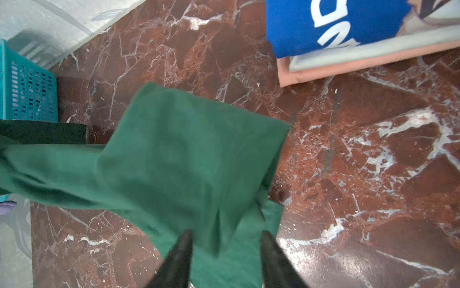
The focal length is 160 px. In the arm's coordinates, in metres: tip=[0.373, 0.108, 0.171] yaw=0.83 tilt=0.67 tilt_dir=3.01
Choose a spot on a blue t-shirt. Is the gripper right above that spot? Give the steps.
Blue t-shirt: at (352, 22)
Where the gripper would land: (266, 188)
Gap right in the picture ≈ 0.090 m
Gap up in the picture ≈ 0.156 m
Picture right, in the arm's axes = (cos(yaw), sin(yaw)) = (cos(0.83), sin(0.83)) = (0.675, 0.738)
Picture up, in the arm's axes = (-sin(yaw), cos(yaw)) = (-0.738, 0.675)
Move = gap right · picture right + gap up · picture up = 0.090 · (0.675, 0.738) + 0.156 · (-0.738, 0.675) = (-0.054, 0.172) m
Goal = tip + move = (0.373, 0.108) + (-0.054, 0.172) = (0.319, 0.280) m
Length of the move = √((-0.054)² + 0.172²) = 0.180 m
Lined up (within 0.02 m)? 0.180 ≥ 0.02, so no
